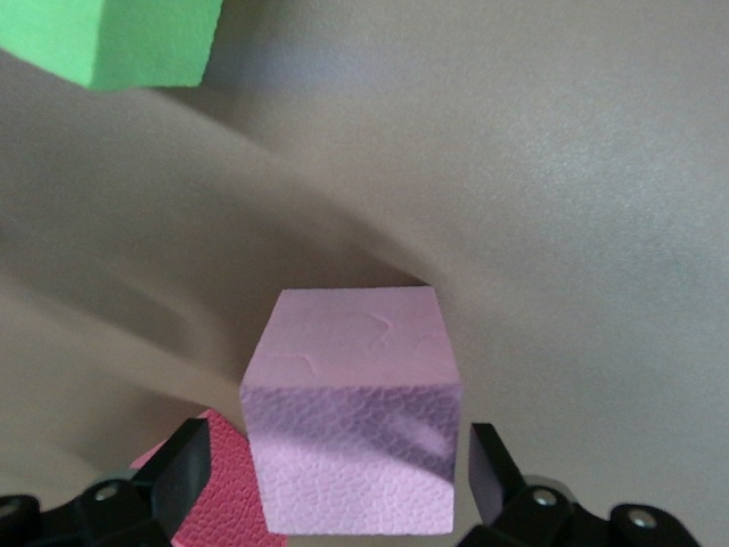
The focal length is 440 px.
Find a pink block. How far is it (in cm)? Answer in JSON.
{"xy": [350, 390], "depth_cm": 11.6}
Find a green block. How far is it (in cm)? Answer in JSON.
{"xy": [103, 45], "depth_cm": 9.0}
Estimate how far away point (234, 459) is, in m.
0.20
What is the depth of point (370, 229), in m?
0.17
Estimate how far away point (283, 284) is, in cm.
17.5
